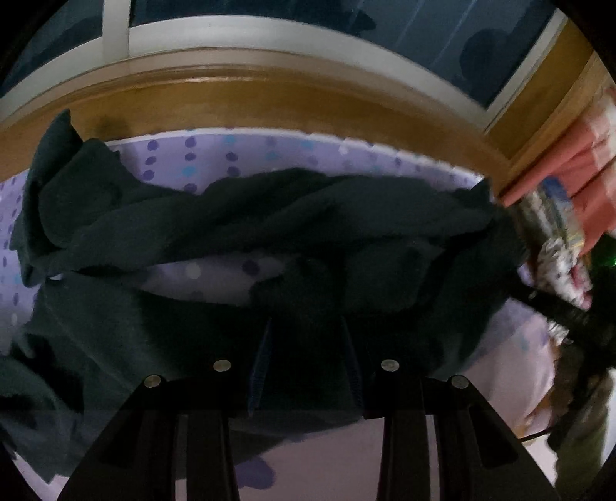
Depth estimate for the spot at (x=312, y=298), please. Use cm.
14.7 centimeters
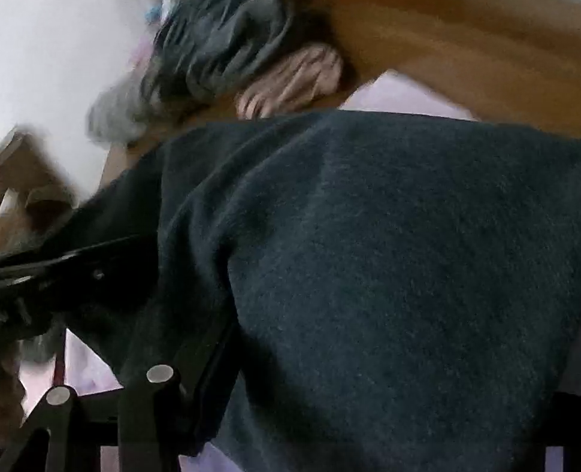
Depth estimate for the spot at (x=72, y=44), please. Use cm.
96.3 centimeters
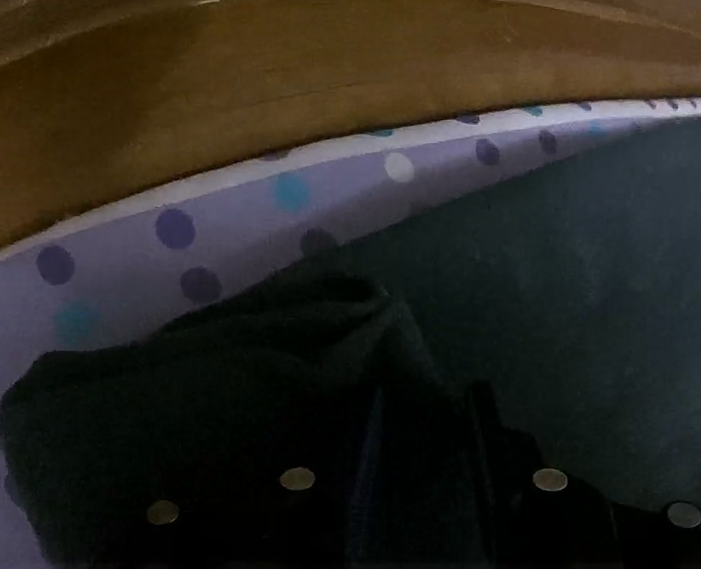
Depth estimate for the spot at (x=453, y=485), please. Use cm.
11.5 centimeters
